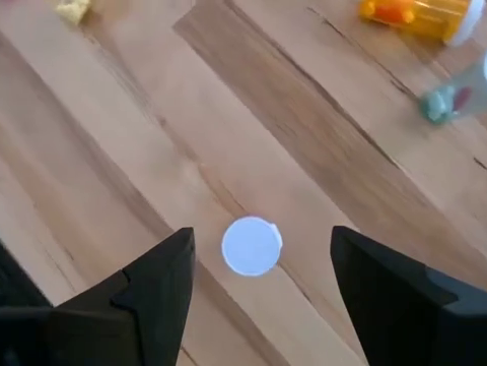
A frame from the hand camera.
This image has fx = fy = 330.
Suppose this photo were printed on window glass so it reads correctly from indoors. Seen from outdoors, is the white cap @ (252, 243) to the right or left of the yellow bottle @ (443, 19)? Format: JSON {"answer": "right"}
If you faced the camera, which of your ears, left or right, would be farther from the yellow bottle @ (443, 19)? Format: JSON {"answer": "right"}
